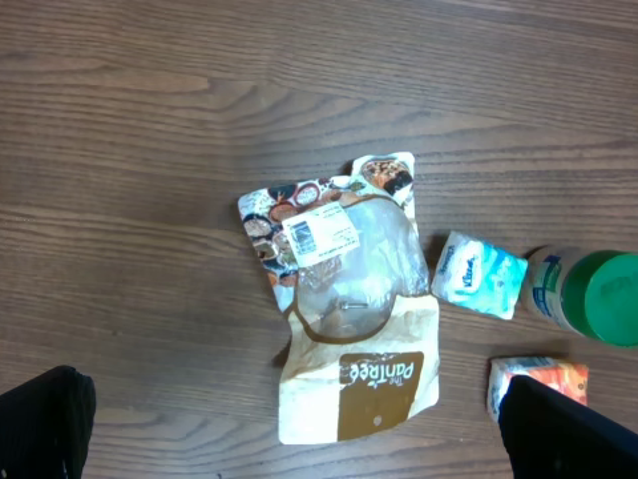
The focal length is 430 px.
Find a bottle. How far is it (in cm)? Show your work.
Position in the image: (604, 293)
Endpoints: (589, 337), (609, 250)
Size in pixels = sqrt((609 - 589)^2 + (337 - 250)^2) = 89 px
Real size ≈ 6.2 cm
Distance from the camera = focal length * real size / size in pixels = 430 * 6.2 / 89 = 30.0 cm
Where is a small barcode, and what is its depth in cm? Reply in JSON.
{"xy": [302, 233], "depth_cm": 31.3}
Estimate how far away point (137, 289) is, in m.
0.362
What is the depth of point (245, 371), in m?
0.370
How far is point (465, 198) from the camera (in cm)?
37.1
